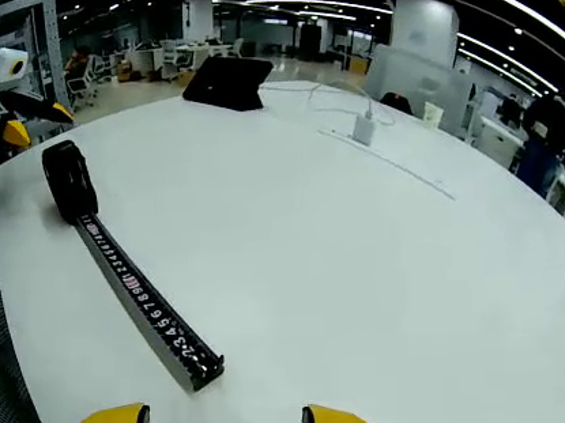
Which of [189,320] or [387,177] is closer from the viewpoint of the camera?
[189,320]

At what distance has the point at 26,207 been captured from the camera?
0.277m

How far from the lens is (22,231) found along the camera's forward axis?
23.9 centimetres

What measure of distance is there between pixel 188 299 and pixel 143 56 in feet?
16.000

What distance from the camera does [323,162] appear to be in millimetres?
446

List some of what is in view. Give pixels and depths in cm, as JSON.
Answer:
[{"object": "white table", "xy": [373, 302], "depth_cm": 23.8}, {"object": "blade", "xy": [144, 305], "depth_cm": 18.6}]

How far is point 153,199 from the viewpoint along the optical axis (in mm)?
313

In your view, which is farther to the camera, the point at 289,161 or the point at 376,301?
the point at 289,161

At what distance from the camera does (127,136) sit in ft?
1.522

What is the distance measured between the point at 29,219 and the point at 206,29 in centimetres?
576.2

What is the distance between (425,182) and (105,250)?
0.492 metres

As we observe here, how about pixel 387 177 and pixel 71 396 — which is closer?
pixel 71 396

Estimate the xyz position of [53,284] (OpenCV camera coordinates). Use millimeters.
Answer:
(-204, 59, 193)

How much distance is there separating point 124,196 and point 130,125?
27.9cm

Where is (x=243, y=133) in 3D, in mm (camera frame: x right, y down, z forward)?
(-66, -140, 500)

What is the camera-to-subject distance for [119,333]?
0.173 meters

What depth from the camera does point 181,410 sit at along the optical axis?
5.49 inches

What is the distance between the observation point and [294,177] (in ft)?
1.284
